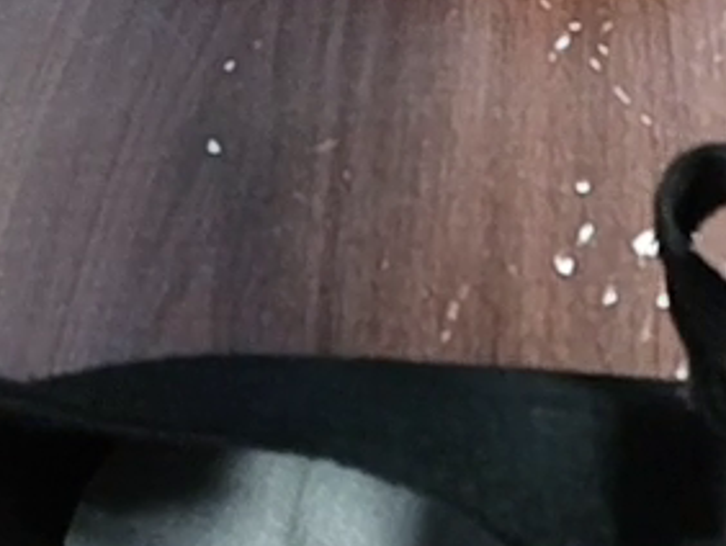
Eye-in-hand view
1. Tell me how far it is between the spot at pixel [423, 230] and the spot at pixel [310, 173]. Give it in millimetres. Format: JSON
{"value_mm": 28}
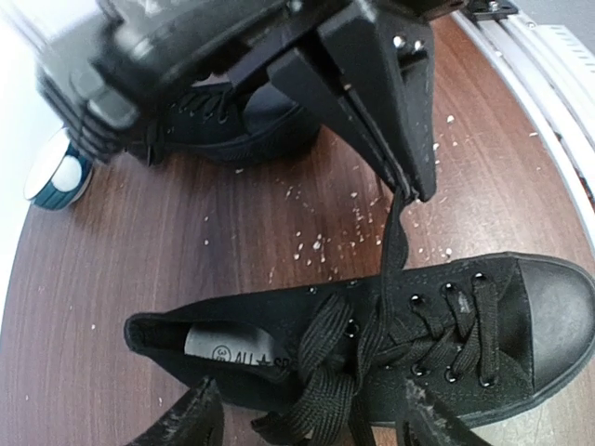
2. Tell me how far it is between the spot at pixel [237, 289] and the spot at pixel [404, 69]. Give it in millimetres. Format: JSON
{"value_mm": 174}
